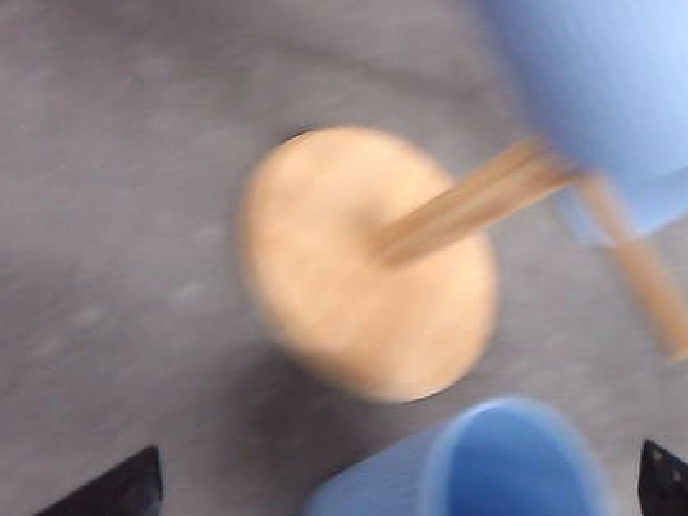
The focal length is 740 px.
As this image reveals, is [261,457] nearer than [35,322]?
No

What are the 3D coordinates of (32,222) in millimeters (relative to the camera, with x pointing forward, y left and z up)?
(316, 126, 14)

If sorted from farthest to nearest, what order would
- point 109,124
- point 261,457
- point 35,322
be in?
point 109,124 → point 261,457 → point 35,322

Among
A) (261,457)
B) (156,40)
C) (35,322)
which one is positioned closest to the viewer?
(35,322)

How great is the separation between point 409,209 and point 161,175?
5.26 inches

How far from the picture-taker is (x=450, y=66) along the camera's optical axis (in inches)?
19.62

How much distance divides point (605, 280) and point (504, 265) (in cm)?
9.7

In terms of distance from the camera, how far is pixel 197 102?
0.38 metres

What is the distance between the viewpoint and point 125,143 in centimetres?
35.2

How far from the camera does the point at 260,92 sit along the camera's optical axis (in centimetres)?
40.4

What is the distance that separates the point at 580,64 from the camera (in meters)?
0.19

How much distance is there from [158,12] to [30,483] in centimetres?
23.3

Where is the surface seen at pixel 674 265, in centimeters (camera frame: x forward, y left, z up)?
(56.3, -25.6, -0.5)

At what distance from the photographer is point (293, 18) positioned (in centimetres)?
43.6

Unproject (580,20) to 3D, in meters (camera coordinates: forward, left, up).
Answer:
(0.182, -0.058, 0.058)

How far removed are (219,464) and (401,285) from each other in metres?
0.13

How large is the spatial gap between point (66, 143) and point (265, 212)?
9.0cm

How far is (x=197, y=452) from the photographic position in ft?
1.03

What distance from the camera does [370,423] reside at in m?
0.36

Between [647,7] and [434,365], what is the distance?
239 millimetres

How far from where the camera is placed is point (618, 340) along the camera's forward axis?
19.34 inches

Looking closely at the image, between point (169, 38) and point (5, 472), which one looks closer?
point (5, 472)

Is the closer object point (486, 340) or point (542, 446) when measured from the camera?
point (542, 446)
